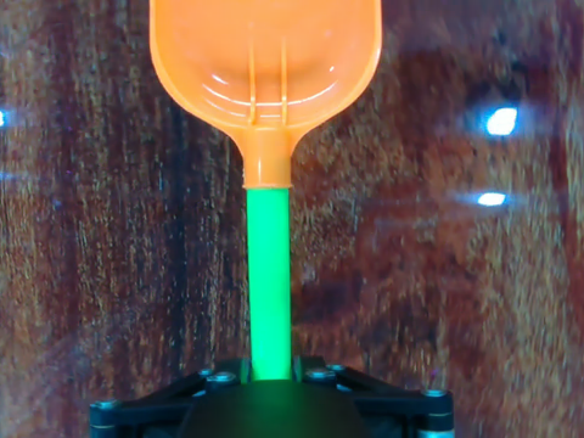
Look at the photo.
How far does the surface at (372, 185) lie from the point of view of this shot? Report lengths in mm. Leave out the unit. 339
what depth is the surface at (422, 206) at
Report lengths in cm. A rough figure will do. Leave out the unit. 34
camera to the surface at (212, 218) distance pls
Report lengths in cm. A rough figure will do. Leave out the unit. 34
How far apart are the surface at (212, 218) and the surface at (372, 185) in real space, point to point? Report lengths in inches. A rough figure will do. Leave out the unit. 4
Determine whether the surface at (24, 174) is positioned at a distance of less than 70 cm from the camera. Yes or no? yes
